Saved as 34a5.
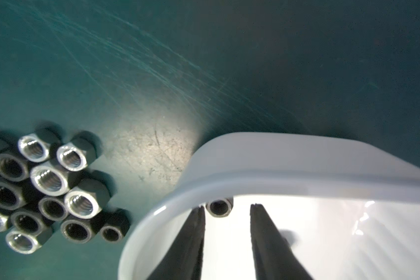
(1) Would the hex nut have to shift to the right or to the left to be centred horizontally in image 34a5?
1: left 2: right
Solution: 2
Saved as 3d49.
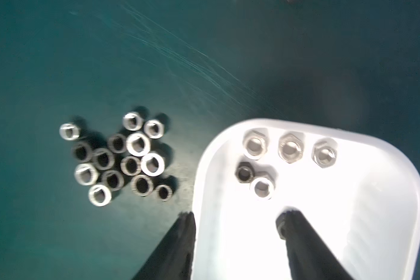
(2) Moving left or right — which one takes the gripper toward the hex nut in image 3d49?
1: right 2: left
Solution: 1
